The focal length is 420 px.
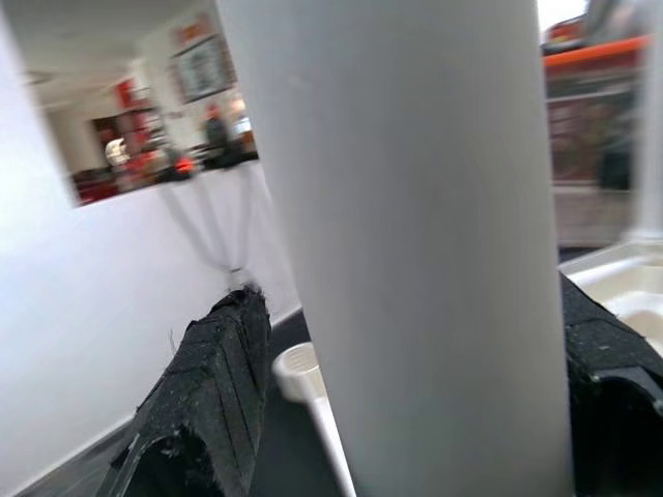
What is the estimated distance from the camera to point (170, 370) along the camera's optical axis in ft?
0.23

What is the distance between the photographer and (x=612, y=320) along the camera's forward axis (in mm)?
66

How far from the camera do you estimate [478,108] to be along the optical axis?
48mm

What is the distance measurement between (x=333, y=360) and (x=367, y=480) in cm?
2.2

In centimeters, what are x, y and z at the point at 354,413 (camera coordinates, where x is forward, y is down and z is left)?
(6.3, 2.6, -0.3)

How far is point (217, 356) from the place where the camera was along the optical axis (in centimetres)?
7.0

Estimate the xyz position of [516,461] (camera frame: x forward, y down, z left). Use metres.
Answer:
(0.058, 0.030, -0.026)

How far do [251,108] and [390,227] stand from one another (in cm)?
2.6

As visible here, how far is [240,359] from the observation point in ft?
0.26

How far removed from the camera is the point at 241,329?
0.08 m

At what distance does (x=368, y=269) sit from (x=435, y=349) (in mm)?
14

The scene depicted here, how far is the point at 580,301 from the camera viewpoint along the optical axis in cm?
7.0

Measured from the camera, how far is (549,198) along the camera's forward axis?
0.183ft

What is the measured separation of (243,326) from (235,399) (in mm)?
14

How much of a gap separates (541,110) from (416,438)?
0.155ft

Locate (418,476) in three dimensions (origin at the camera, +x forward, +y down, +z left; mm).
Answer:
(62, 34, -13)

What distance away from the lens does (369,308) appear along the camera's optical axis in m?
0.06
